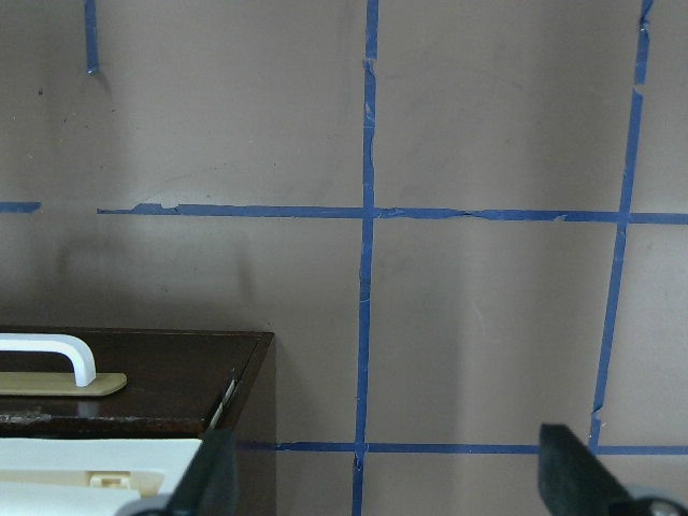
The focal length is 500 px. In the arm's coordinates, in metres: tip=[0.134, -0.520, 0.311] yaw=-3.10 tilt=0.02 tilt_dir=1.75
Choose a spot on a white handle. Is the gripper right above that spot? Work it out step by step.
White handle: pixel (70, 346)
Going straight down, the gripper lands at: (358, 274)
Offset right in the image ≈ -0.210 m
Offset up in the image ≈ -0.028 m
Image right, in the arm's axes = (cos(yaw), sin(yaw)) = (cos(-3.10), sin(-3.10)) = (-0.999, -0.042)
Image up, in the arm's axes = (-sin(yaw), cos(yaw)) = (0.042, -0.999)
Move = offset right · image right + offset up · image up = -0.210 · (-0.999, -0.042) + (-0.028) · (0.042, -0.999) = (0.209, 0.037) m
Target = tip + move = (0.134, -0.520) + (0.209, 0.037) = (0.343, -0.483) m
Distance to move = √(0.209² + 0.037²) = 0.212 m
Lined up (within 0.02 m)? 0.212 ≥ 0.02, so no
